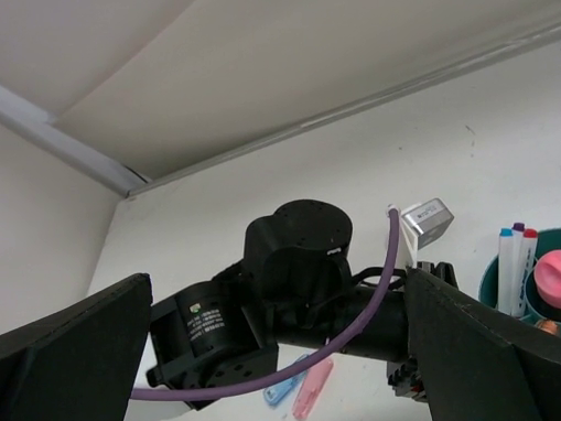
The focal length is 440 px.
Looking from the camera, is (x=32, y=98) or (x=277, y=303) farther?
(x=32, y=98)

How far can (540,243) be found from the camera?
420 millimetres

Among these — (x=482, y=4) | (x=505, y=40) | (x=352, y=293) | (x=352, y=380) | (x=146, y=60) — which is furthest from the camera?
(x=146, y=60)

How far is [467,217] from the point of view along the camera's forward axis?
57.4 cm

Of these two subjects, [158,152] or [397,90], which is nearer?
[397,90]

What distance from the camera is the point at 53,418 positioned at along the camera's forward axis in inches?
3.45

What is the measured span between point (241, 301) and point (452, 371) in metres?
0.235

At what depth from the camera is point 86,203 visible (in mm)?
1050

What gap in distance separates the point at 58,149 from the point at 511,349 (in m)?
1.114

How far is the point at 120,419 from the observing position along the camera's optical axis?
4.77 inches

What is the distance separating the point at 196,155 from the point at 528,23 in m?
0.715

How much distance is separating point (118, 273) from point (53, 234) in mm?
173

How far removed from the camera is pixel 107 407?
11.2 centimetres

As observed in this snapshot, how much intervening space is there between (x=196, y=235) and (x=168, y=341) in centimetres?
57.1

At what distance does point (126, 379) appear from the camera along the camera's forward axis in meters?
0.124

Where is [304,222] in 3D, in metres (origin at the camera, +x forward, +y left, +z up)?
(0.293, -0.016, -0.008)

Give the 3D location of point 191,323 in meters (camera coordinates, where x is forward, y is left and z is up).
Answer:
(0.303, 0.062, -0.079)

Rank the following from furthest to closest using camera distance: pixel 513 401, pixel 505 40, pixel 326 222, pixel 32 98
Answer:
pixel 32 98 > pixel 505 40 > pixel 326 222 > pixel 513 401

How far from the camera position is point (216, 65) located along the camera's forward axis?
2.560 feet

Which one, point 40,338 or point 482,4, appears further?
point 482,4

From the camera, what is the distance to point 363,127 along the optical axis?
2.540 feet

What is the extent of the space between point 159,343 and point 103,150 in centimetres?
90.1

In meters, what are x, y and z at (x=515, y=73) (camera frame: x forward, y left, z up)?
(0.657, -0.359, 0.210)
